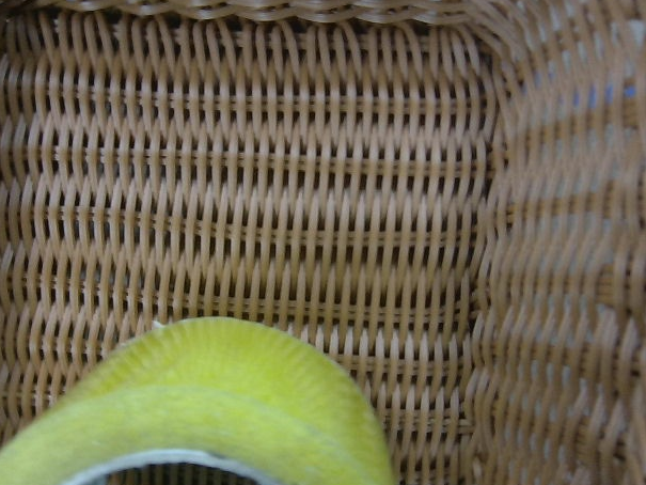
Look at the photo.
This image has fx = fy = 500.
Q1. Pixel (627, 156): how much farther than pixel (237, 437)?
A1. The depth of pixel (627, 156) minus the depth of pixel (237, 437) comes out to 26 millimeters.

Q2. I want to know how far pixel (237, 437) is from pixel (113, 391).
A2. Measured in 3D, the distance from pixel (237, 437) to pixel (113, 391) is 30 millimeters.

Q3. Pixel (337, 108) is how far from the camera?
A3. The distance from the camera to pixel (337, 108) comes out to 166 millimeters.

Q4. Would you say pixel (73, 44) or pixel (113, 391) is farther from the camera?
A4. Measured from the camera, the farther of pixel (73, 44) and pixel (113, 391) is pixel (73, 44).

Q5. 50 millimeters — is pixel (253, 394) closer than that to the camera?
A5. No.

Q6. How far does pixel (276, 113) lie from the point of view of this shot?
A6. Pixel (276, 113) sits 167 millimeters from the camera.

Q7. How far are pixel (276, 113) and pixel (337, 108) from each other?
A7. From pixel (276, 113) to pixel (337, 108) it is 21 millimeters.

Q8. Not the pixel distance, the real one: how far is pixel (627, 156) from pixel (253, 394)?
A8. The vector from pixel (627, 156) to pixel (253, 394) has a length of 108 millimeters.

